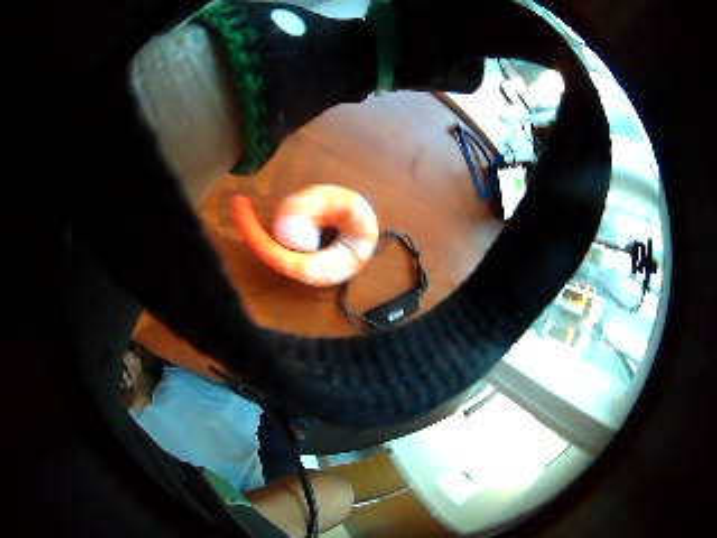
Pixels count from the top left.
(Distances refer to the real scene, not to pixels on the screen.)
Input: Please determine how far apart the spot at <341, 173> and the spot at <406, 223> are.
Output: About 11.8 centimetres.
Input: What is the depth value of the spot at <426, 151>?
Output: I'd estimate 23.4 centimetres.
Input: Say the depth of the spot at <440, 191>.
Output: Depth: 25.8 centimetres.
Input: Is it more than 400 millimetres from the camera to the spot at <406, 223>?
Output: no
